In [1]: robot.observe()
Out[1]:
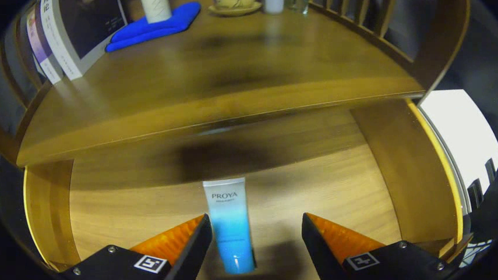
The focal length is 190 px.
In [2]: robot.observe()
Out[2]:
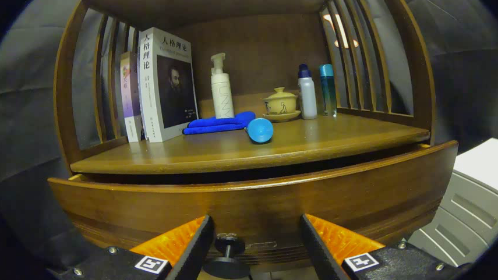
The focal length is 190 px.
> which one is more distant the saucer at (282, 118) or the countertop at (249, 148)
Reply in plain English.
The saucer is further.
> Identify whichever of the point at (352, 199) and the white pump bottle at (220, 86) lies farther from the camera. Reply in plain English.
The more distant is the white pump bottle at (220, 86).
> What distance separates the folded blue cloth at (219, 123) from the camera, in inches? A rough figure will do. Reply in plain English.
Close to 15 inches.
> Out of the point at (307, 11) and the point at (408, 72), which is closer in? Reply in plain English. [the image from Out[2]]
That's the point at (307, 11).
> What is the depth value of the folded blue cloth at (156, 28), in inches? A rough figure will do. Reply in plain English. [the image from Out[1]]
Estimated at 8 inches.
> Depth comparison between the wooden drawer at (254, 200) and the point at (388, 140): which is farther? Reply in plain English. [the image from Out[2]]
The point at (388, 140) is farther.
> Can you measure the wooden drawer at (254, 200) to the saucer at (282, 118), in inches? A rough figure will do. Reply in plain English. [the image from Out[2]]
About 11 inches, straight-line.
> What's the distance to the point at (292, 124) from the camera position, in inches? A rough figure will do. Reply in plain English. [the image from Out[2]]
The depth is 14 inches.
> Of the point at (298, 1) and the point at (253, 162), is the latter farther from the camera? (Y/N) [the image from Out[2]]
N
